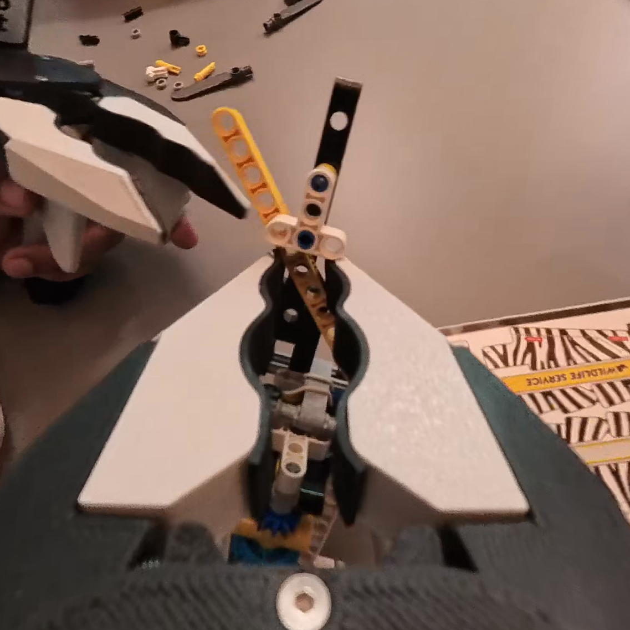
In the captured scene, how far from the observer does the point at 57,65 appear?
0.214 meters

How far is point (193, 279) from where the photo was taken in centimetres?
26.7

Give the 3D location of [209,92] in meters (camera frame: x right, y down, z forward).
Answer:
(-0.080, -0.167, 0.326)

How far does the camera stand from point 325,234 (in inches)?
4.96

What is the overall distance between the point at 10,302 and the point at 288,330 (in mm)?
219

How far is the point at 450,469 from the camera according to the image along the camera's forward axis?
7.0 cm

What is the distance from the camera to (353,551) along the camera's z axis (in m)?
0.205

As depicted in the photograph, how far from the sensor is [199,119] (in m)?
0.317

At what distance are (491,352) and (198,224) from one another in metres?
0.189

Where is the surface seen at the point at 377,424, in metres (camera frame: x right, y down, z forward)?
(0.011, 0.018, 0.077)

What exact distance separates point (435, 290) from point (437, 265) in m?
0.016

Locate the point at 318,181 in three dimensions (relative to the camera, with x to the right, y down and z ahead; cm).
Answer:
(0.1, -3.7, 12.2)

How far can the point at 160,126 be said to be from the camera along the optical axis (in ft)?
0.646

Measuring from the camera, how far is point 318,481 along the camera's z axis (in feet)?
0.467

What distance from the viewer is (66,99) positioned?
20.2 cm

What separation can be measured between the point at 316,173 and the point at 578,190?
0.216 metres
